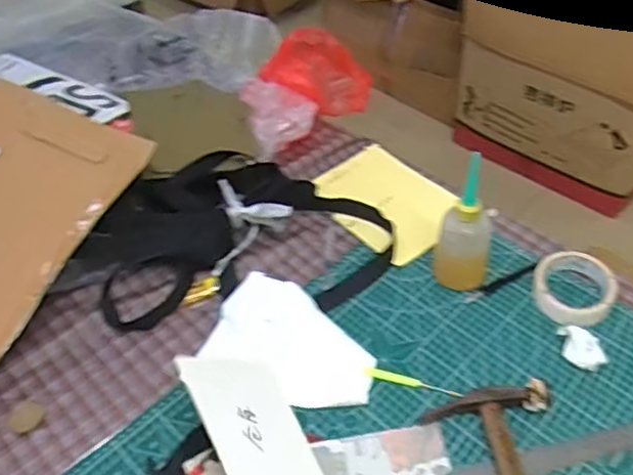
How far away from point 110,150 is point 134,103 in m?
0.226

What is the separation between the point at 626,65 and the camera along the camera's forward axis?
1642 mm

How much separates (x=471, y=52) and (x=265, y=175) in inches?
52.95

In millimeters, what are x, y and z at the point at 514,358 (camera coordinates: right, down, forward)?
(219, 134, 701)

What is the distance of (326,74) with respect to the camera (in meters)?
0.998

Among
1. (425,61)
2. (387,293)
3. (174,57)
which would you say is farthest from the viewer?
(425,61)

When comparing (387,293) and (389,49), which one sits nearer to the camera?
(387,293)

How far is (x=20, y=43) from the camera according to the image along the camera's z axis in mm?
1207

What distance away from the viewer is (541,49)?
1804mm

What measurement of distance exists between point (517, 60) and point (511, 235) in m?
1.214

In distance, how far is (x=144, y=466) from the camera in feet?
2.139

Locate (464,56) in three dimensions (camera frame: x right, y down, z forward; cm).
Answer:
(47.4, -57.7, 203.4)

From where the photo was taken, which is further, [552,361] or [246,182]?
[246,182]

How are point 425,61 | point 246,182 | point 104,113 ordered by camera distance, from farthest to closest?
point 425,61 > point 104,113 > point 246,182

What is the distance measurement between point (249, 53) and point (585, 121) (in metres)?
1.064

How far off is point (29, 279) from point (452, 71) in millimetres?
1824

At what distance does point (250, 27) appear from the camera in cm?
123.0

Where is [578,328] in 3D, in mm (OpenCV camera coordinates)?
(287, 99, 692)

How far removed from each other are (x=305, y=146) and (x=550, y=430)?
565 mm

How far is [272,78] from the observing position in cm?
99.9

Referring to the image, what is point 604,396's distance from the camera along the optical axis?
0.659 meters

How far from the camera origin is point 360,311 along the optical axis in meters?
0.765

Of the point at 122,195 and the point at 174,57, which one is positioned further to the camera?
the point at 174,57
